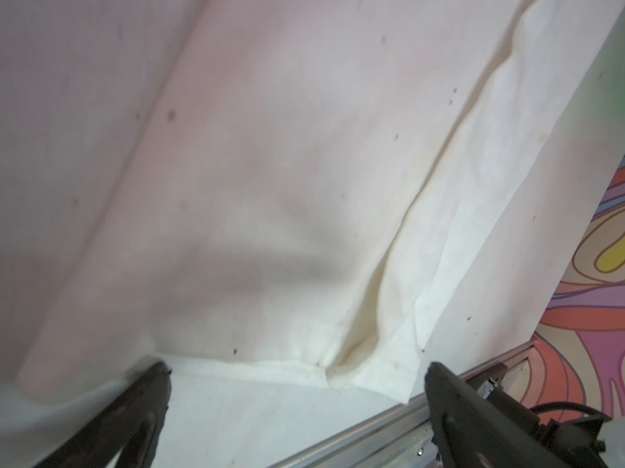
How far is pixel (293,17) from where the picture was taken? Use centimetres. Approximately 7.7 centimeters.
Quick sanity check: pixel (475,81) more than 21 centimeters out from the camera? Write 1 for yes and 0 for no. 0
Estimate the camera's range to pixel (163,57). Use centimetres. Somewhere near 6.3 centimeters.
